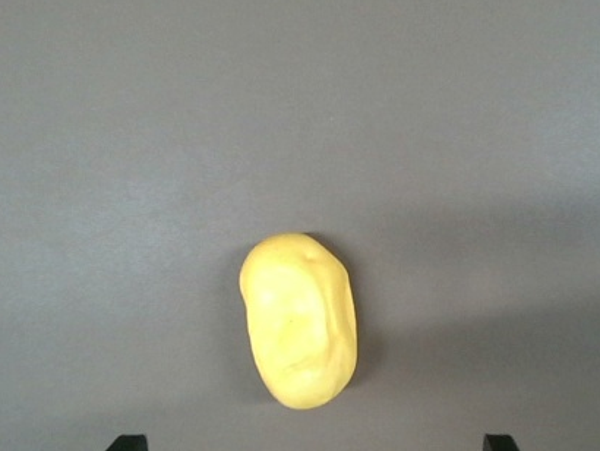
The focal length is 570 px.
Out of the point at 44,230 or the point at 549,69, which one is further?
the point at 44,230

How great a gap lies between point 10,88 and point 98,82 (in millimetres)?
50

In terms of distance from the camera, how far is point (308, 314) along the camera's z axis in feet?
0.919

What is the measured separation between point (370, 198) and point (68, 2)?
0.208 meters

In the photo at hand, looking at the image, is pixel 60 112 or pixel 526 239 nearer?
pixel 526 239

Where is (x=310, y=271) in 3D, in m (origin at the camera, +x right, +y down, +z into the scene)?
(0.006, 0.023, 0.283)

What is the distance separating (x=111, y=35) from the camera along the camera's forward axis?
0.343 m

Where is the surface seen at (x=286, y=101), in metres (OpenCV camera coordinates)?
(-0.007, -0.071, 0.333)

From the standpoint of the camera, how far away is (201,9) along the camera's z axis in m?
0.339

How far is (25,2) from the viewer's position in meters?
0.348

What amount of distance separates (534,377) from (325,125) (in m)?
0.189

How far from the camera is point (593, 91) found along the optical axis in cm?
31.2

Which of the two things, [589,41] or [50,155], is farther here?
[50,155]

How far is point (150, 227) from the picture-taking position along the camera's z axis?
0.338 m

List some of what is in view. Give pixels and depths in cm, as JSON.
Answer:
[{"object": "potato", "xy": [300, 321], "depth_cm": 28.1}]

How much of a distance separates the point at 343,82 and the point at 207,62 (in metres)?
0.079

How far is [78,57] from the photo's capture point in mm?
344

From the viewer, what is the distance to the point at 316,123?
1.084 ft
